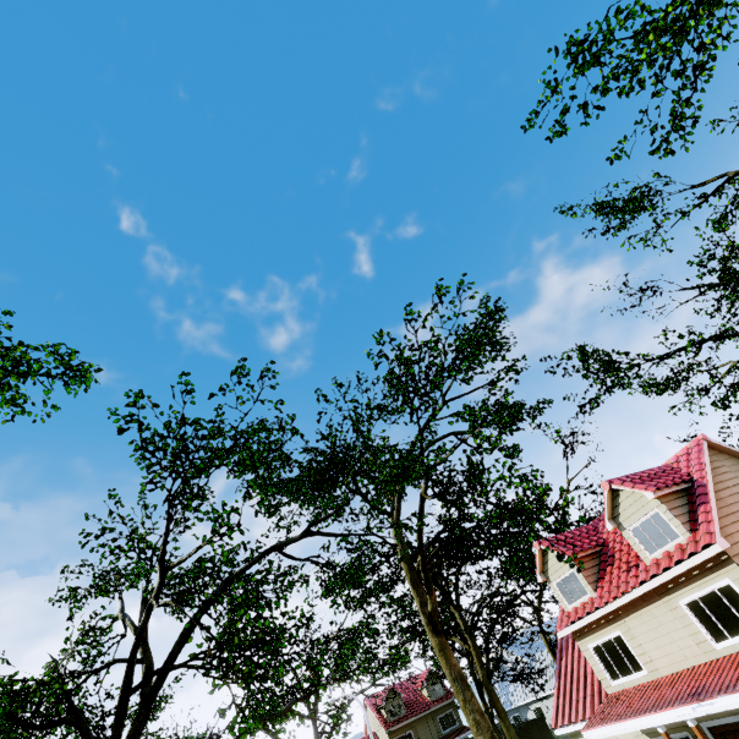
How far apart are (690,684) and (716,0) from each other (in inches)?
709

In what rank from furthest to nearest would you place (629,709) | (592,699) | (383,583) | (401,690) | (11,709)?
(401,690)
(383,583)
(592,699)
(629,709)
(11,709)

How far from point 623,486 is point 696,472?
8.78 feet

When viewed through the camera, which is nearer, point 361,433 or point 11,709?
point 11,709

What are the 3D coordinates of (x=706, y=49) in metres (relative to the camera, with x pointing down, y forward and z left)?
(-9.16, 11.23, -9.67)

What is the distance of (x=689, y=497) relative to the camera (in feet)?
44.5

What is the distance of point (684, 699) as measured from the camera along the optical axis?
11.2 metres

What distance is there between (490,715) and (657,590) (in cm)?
3120

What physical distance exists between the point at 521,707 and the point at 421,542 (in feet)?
132

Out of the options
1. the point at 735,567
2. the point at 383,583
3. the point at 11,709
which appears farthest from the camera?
the point at 383,583

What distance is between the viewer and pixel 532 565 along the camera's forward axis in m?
25.0

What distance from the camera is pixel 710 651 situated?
1205 centimetres

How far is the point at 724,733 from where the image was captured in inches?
467

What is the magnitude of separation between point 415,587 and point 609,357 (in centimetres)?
1904

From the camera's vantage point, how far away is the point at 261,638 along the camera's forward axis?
6.68 meters

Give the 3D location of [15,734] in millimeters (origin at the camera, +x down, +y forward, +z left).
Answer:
(7943, 8502, 7695)

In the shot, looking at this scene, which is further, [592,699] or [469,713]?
[469,713]

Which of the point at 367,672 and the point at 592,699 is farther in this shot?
the point at 592,699

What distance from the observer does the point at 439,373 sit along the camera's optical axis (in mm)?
19227

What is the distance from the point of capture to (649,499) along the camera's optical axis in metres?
13.5

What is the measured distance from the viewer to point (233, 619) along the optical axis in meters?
12.2

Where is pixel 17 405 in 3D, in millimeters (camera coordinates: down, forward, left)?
(1462, 15800, 14119)

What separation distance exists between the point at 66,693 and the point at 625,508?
17.4 meters
